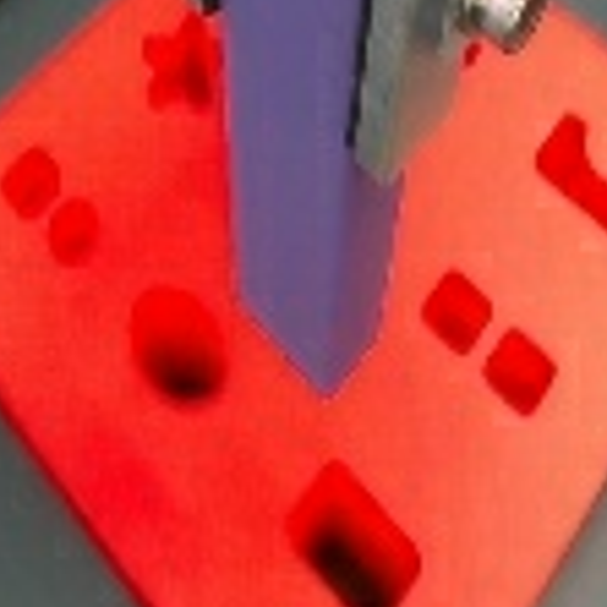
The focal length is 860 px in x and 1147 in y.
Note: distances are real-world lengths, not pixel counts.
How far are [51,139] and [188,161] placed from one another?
5.3cm

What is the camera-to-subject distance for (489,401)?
10.79 inches

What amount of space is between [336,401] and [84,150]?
4.66 inches

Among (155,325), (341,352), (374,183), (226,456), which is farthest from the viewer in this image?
(155,325)

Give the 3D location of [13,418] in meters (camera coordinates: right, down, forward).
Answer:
(-0.096, 0.028, 0.280)

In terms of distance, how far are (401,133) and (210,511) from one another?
147mm

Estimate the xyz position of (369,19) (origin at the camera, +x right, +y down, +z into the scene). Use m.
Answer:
(0.010, -0.033, 0.131)

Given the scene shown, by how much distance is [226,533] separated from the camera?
25.8 cm

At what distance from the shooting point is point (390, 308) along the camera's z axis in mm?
286

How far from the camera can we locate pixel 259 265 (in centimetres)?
19.9

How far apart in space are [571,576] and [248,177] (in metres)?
0.18

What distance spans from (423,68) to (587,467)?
164 mm

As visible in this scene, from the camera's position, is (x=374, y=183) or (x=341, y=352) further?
(x=341, y=352)

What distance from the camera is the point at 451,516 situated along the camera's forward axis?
260mm

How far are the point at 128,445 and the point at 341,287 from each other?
113 millimetres

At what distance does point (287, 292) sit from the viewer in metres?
0.20

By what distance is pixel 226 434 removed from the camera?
0.27m

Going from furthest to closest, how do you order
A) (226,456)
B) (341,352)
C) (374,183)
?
(226,456) > (341,352) > (374,183)

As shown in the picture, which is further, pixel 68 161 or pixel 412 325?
pixel 68 161

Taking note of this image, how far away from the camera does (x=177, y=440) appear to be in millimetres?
269

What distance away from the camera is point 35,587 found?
0.30 m

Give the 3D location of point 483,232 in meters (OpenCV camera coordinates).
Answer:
(0.062, -0.019, 0.298)

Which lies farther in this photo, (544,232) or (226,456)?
(544,232)
